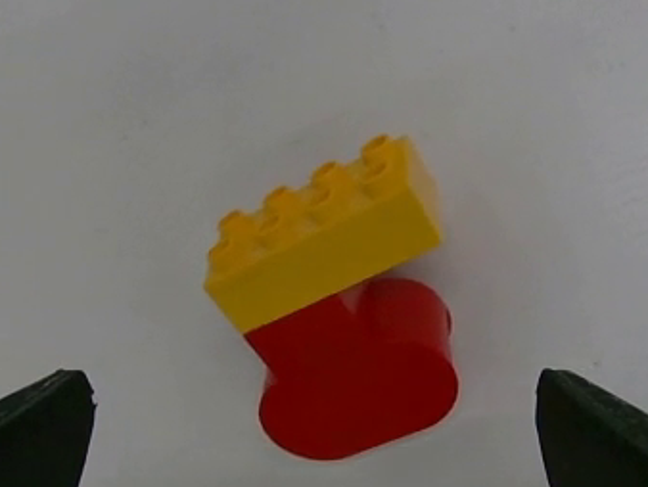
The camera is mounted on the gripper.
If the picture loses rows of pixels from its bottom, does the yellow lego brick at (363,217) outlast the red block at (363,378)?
Yes
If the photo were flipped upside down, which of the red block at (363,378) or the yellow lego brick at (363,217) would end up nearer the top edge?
The red block
